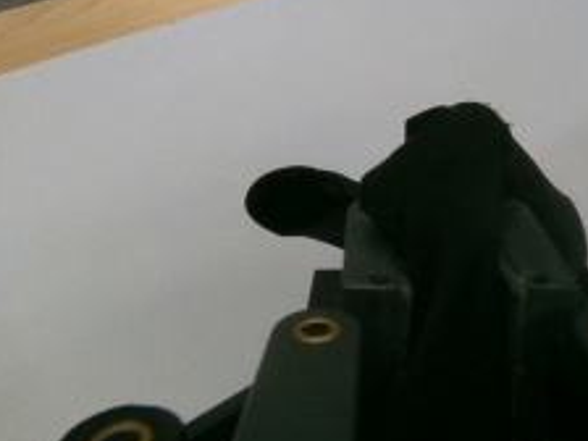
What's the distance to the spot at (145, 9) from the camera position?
41.8 centimeters
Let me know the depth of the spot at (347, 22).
37.9 centimeters
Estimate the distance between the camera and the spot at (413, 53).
35.9 centimeters
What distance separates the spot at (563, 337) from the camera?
7.0 centimeters
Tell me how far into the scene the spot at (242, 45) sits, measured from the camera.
36.1 centimeters
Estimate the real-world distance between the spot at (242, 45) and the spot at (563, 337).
32.3 centimeters
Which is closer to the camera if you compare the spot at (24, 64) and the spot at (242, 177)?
The spot at (242, 177)
